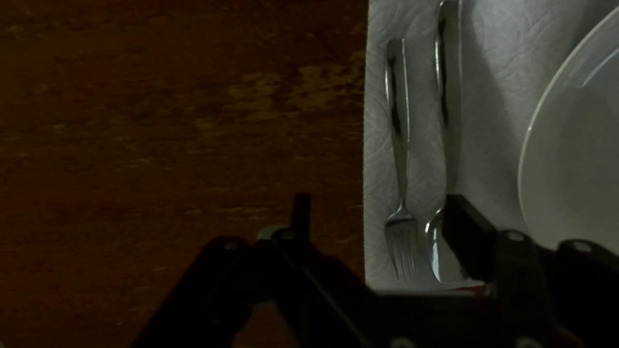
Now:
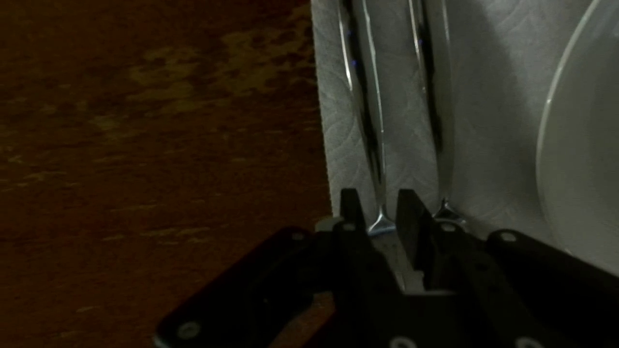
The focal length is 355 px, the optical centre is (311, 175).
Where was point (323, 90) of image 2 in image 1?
[368, 111]
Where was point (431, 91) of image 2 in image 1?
[446, 117]
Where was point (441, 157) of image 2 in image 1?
[449, 165]
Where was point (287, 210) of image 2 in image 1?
[328, 199]
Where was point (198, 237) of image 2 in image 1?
[258, 216]
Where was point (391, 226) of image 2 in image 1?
[408, 216]
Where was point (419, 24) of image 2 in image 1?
[440, 70]
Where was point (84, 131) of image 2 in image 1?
[187, 129]
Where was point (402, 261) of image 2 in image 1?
[412, 244]
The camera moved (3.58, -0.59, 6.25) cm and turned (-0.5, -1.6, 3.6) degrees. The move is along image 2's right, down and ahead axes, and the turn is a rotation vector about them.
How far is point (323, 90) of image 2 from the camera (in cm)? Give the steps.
Same point in image 1: (368, 111)
Lens distortion: small
Without the rotation = (368, 111) rotated by (0.5, 1.6, -3.6) degrees = (374, 104)
Shift in x = 374 - 323 = 51 px
Pixels from centre = 374 - 311 = 63 px
Depth = (focal length * move right - pixels from centre * move ahead) / shift = (355 * 3.58 - 63 * 6.25) / 51 = (1270.9 - 393.75) / 51 = 877.15 / 51 = 17.2 cm
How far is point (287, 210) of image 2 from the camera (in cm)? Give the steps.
Same point in image 1: (328, 199)
Lens distortion: small
Without the rotation = (328, 199) rotated by (0.5, 1.6, -3.6) degrees = (339, 195)
Shift in x = 339 - 287 = 52 px
Pixels from centre = 339 - 311 = 28 px
Depth = (focal length * move right - pixels from centre * move ahead) / shift = (355 * 3.58 - 28 * 6.25) / 52 = (1270.9 - 175) / 52 = 1095.9 / 52 = 21.1 cm
